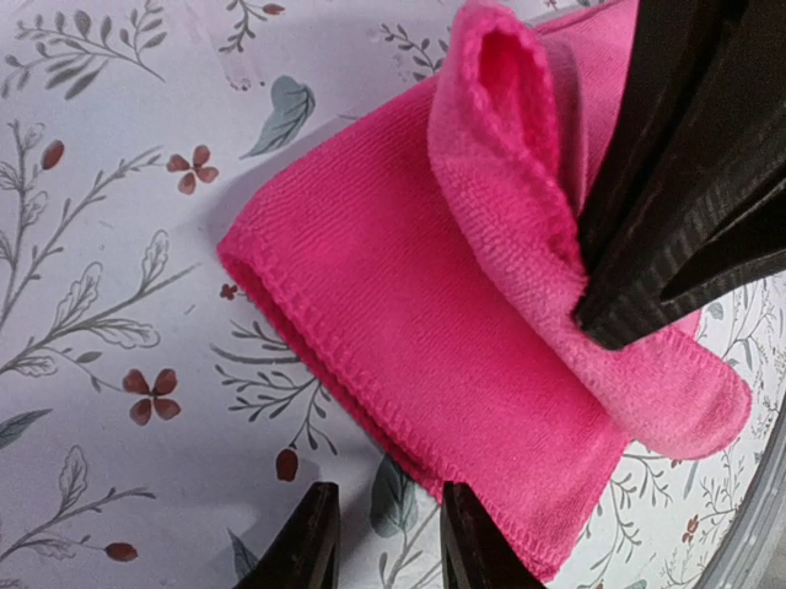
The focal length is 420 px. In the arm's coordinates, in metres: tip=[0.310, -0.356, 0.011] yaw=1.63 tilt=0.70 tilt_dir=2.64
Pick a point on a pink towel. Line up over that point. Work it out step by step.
Pink towel: pixel (410, 258)
Spot straight below the gripper: (377, 490)
Offset right in the image ≈ 0.005 m
Offset up in the image ≈ 0.061 m
Image right, in the arm's axes = (cos(yaw), sin(yaw)) = (cos(1.63), sin(1.63)) = (-0.059, 0.998)
Image up, in the arm's axes = (-sin(yaw), cos(yaw)) = (-0.998, -0.059)
Move = offset right × image right + offset up × image up = 0.005 × (-0.059, 0.998) + 0.061 × (-0.998, -0.059) = (-0.061, 0.001) m
New position = tip + move = (0.310, -0.356) + (-0.061, 0.001) = (0.249, -0.355) m
Length of the move = √((-0.061)² + 0.001²) = 0.061 m
Lined up before moving (within 0.02 m)? 0.061 ≥ 0.02, so no
